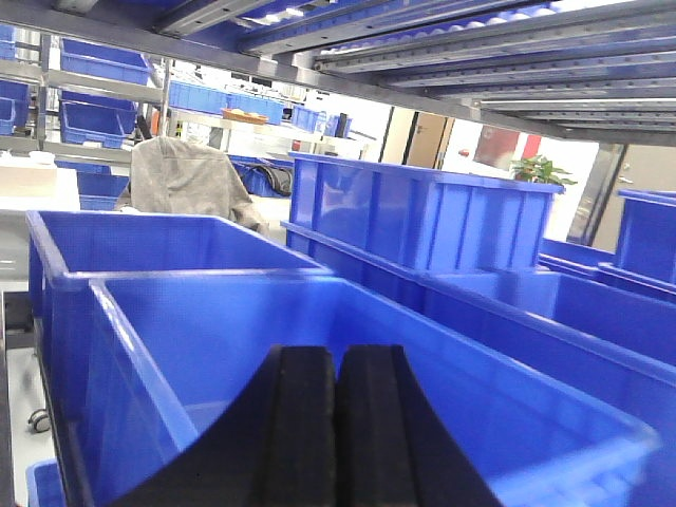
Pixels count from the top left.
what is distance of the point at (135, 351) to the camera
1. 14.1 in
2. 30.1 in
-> 1
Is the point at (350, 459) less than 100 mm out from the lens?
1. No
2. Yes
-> 2
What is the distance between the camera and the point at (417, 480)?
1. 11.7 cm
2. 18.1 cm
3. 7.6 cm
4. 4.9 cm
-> 3
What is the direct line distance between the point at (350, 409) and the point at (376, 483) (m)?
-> 0.020 m.
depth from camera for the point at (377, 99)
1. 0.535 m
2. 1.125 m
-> 2
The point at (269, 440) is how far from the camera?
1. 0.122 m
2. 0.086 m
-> 2
